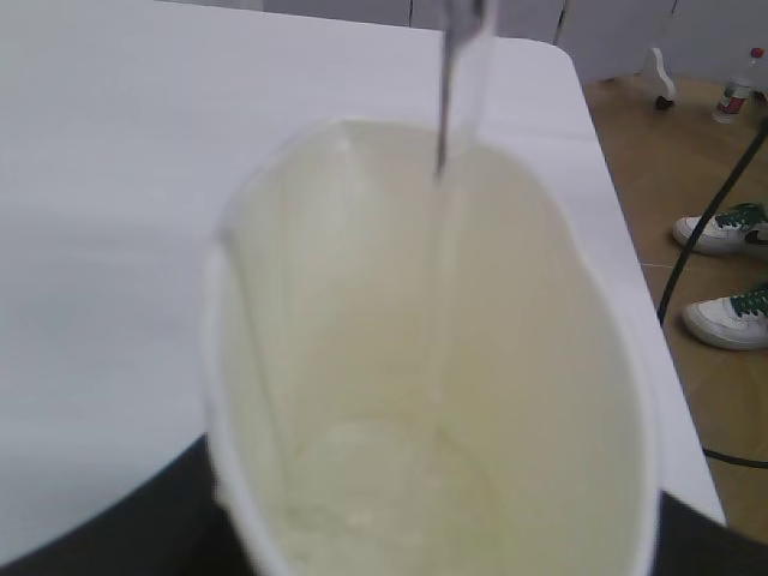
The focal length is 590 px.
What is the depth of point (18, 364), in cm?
22.5
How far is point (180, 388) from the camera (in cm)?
22.4
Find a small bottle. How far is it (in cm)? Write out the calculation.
Location: (739, 84)
Endpoints: (722, 122), (757, 48)
Span in the image = sqrt((757 - 722)^2 + (122 - 48)^2) = 82 px
Physical span: about 23.2 cm
Depth = focal length * physical span / span in the image = 590 * 23.2 / 82 = 166.9 cm
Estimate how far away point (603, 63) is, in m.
1.760
